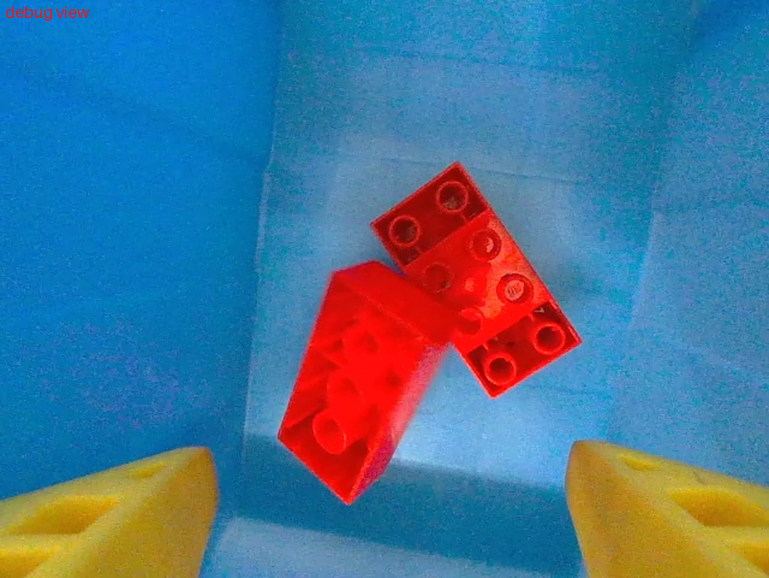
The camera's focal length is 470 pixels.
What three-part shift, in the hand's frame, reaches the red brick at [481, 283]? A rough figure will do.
right: 3 cm / up: 2 cm / forward: 5 cm

